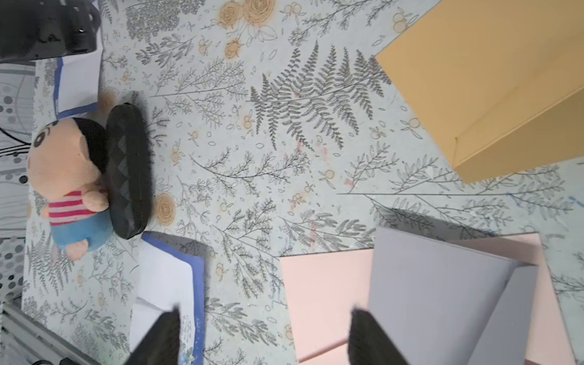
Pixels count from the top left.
Q1. Can you tell me whether the tan envelope seen at (580,35) or the point at (406,316) is closer to the camera? Format: JSON
A1. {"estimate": "tan envelope seen at (580,35)"}

Q2. Depth reading at the point at (165,4), in inches? A rough figure will do. Format: JSON
A2. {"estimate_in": 17}

Q3. Give me the depth of the point at (356,145). Use inches. A rough figure will do. Format: JSON
A3. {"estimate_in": 13}

Q4. What's the range from the camera to the point at (294,6), in inches? A rough figure will do. Format: JSON
A4. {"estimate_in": 13}

